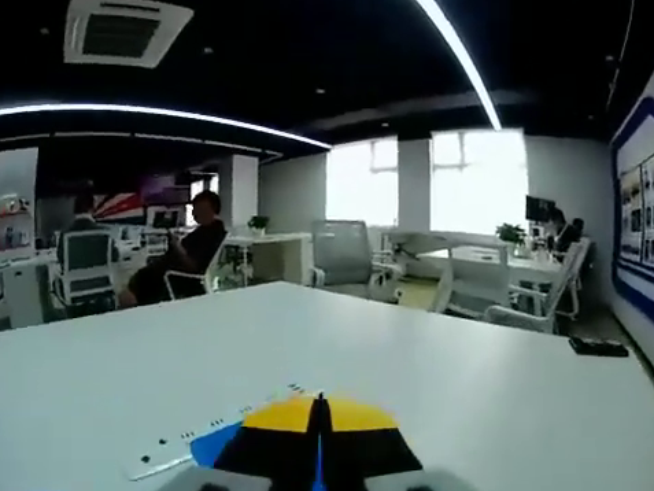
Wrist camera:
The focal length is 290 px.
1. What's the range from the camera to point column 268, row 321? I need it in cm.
65.0 cm
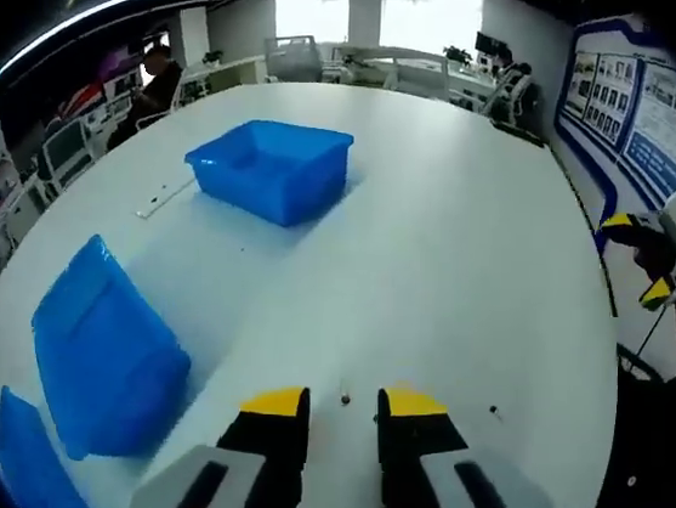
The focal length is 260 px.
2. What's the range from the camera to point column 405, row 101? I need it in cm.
59.1 cm
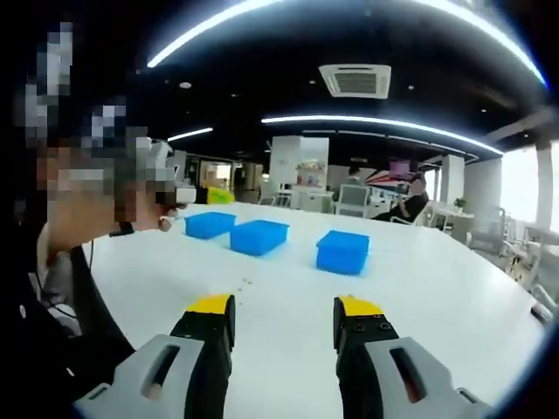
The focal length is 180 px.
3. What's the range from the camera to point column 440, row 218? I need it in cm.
331.0 cm
